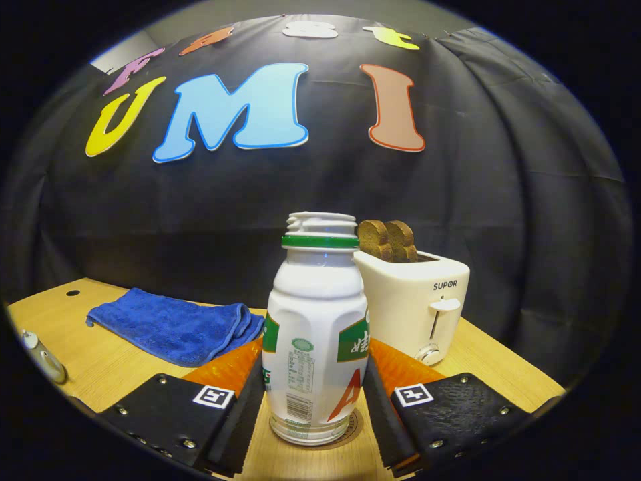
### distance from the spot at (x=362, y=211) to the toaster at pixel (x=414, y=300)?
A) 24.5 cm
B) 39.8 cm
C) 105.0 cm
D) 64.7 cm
A

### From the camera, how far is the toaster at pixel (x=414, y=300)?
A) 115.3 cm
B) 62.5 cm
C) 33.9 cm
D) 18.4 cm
D

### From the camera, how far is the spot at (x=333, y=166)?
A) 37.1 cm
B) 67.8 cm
A

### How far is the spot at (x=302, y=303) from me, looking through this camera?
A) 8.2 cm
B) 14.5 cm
A

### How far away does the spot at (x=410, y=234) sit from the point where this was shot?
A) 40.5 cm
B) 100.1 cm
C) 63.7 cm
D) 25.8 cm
D

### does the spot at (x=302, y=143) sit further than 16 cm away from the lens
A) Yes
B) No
A

